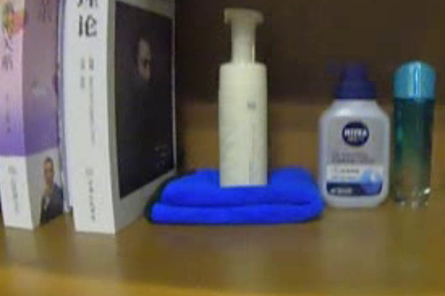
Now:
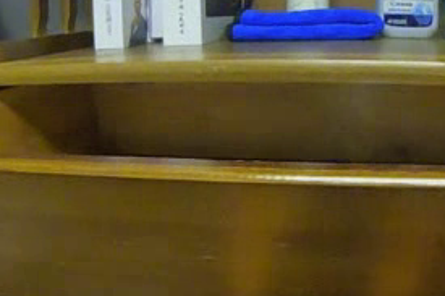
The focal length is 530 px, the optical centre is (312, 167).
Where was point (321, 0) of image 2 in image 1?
[256, 164]
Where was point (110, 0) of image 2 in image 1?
[16, 174]
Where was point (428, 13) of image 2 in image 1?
[376, 180]
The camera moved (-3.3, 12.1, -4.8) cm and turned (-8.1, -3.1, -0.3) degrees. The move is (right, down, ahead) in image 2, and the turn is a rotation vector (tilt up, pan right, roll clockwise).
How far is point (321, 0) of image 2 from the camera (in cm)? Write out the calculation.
Same point in image 1: (256, 164)
Lens distortion: too large to triangulate
Estimated depth ≈ 51.5 cm
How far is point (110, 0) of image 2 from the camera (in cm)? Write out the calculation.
Same point in image 1: (16, 174)
Lens distortion: too large to triangulate
Estimated depth ≈ 42.6 cm
